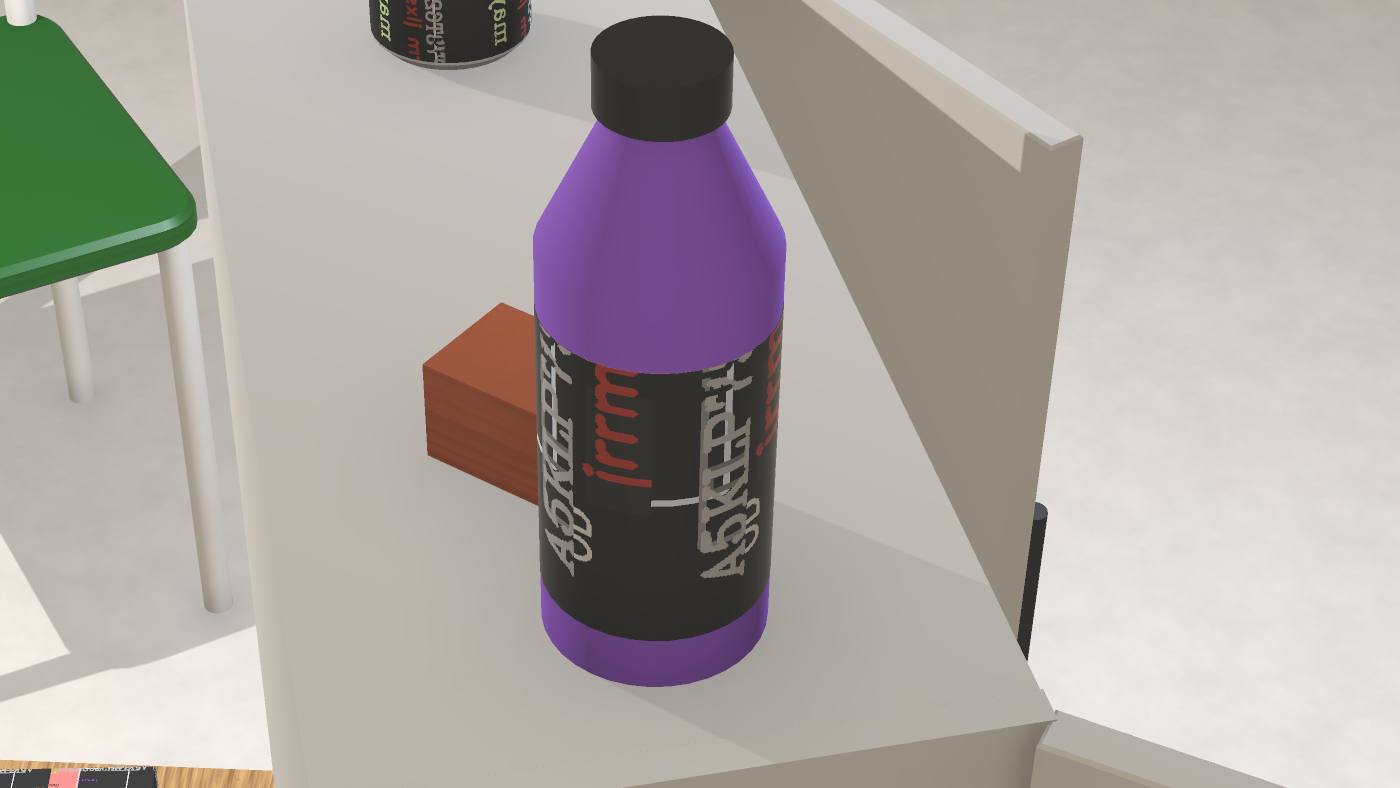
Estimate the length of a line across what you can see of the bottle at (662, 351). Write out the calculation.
True size ≈ 5.5 cm
Endpoints: (535, 351), (781, 351)
Apparent size = 781 − 535 = 246 px
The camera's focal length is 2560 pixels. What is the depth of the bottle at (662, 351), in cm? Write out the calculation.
Depth = focal length × true size / apparent size = 2560 × 5.5 / 246 = 57.2 cm
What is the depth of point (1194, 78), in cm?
332.6
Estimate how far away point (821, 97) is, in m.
0.898
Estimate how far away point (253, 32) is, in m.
0.849
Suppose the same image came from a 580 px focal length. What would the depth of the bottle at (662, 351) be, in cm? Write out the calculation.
Depth = focal length × true size / apparent size = 580 × 5.5 / 246 = 13.0 cm
